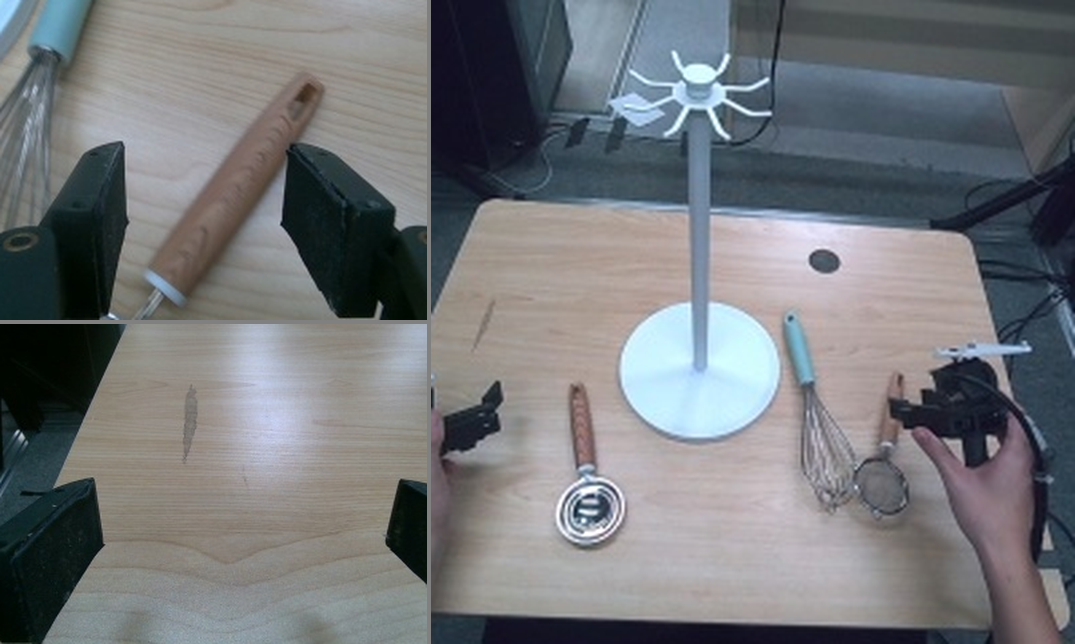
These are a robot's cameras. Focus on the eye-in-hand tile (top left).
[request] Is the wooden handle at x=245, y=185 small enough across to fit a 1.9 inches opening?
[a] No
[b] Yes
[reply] b
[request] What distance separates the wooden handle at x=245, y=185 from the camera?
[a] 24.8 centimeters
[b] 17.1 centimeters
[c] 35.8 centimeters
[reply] b
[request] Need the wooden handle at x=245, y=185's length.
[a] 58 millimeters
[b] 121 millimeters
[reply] b
